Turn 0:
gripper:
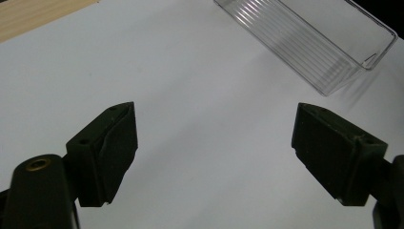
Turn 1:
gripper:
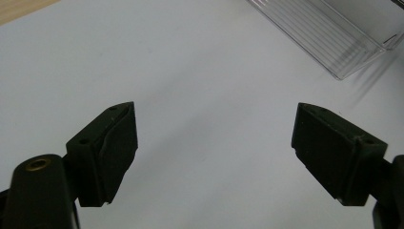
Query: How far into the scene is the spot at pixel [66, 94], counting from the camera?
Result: 9.6 inches
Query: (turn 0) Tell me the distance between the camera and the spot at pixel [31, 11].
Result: 12.7 inches
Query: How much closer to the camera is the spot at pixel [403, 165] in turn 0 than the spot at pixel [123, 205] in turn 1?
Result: 5.8 inches
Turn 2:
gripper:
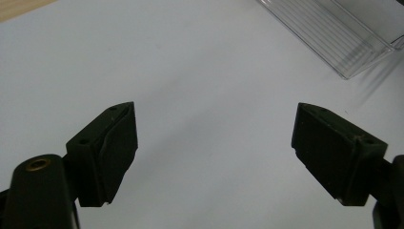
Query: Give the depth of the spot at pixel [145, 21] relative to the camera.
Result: 11.5 inches
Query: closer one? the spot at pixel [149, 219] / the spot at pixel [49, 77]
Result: the spot at pixel [149, 219]
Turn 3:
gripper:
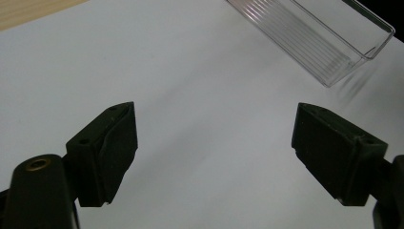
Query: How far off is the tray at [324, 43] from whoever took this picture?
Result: 14.7 inches
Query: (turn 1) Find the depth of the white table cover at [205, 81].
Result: 10.8 inches
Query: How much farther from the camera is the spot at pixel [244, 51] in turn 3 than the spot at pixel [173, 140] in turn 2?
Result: 3.7 inches
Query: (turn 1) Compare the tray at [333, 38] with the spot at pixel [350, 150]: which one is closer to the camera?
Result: the spot at pixel [350, 150]
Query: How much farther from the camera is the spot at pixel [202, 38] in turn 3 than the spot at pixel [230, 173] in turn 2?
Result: 3.7 inches
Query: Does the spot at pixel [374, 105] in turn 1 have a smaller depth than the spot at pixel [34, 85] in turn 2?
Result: no
